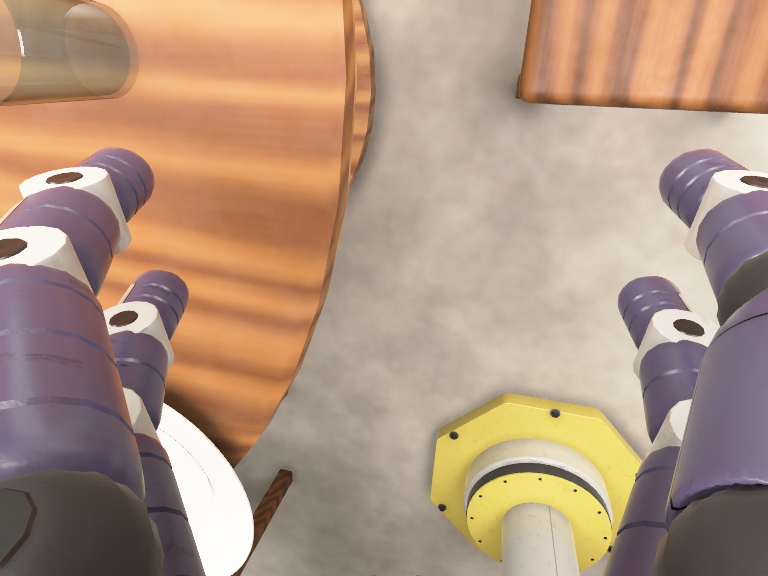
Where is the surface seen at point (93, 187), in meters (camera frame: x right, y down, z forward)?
(-0.095, -0.033, 0.145)

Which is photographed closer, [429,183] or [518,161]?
[518,161]

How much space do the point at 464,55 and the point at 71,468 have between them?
1012mm

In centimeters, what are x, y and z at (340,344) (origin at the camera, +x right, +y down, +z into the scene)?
(-12.3, 16.0, 125.6)

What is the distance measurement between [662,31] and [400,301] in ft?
2.630

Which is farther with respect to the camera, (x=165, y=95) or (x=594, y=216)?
(x=594, y=216)

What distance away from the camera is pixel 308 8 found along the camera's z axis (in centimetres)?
27.0

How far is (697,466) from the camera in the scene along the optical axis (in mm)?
65

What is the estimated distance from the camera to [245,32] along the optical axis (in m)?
0.284

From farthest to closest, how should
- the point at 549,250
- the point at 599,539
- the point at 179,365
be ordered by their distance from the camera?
the point at 599,539
the point at 549,250
the point at 179,365

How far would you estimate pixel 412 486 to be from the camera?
1393 mm

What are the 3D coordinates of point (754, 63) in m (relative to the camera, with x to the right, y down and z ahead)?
(0.375, -0.227, 0.450)

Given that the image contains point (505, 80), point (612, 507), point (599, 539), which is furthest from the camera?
point (612, 507)

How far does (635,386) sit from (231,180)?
1109 millimetres

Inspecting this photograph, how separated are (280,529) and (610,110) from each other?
1665mm

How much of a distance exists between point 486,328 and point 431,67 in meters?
0.622

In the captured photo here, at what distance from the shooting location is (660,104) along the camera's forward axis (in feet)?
1.592

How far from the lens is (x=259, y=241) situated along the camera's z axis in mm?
338

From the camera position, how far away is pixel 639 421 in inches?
44.34

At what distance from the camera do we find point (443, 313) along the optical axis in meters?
1.144

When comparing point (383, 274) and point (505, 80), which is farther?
point (383, 274)

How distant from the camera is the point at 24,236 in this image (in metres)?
0.110

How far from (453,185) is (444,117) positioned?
14.8 cm
